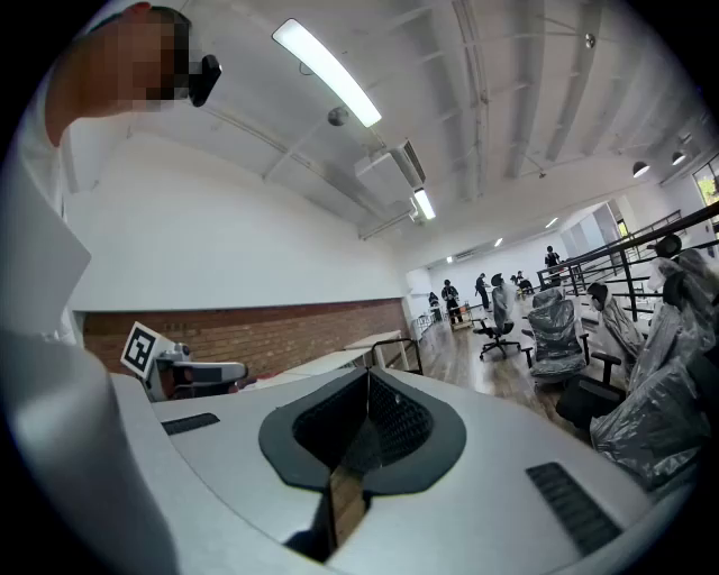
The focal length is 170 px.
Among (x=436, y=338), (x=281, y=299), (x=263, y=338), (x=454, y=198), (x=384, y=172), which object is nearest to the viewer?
(x=263, y=338)

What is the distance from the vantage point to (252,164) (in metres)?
1.55

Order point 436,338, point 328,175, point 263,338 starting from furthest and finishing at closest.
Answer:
1. point 436,338
2. point 328,175
3. point 263,338

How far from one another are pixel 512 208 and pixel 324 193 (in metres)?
4.45

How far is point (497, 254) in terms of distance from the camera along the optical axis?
520.4 centimetres

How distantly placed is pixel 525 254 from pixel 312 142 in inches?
272.03

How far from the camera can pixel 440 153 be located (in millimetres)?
2377

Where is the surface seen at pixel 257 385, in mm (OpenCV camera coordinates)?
(-846, 754, 1058)

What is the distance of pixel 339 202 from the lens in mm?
2785

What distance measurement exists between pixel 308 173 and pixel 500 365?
3664 millimetres

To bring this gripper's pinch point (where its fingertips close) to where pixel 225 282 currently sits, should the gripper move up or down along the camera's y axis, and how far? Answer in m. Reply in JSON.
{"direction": "up", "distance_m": 0.095}

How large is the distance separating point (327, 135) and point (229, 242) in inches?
66.93

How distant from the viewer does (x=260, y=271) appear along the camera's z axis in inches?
58.92

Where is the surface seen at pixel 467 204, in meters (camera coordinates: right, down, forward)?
(2.657, -2.207, 3.904)

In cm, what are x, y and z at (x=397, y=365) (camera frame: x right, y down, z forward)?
(56.9, 155.0, 316.6)

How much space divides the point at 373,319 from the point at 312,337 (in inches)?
60.16

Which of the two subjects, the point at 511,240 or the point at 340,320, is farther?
the point at 511,240

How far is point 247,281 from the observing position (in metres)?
1.36

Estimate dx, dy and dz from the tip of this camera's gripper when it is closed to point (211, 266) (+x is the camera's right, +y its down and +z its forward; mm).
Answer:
(-1288, -224, 1000)

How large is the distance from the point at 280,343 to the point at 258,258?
2.906 ft

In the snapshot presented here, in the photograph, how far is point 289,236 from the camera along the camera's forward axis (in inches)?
75.99

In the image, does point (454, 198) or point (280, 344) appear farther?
point (454, 198)

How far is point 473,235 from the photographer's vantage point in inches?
152.57

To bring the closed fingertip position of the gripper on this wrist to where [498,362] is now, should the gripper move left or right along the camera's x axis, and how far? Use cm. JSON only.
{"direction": "right", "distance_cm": 180.3}

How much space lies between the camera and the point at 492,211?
11.726 ft

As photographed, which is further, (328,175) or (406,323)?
(406,323)

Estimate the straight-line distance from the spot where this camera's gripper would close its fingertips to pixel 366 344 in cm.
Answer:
224.0
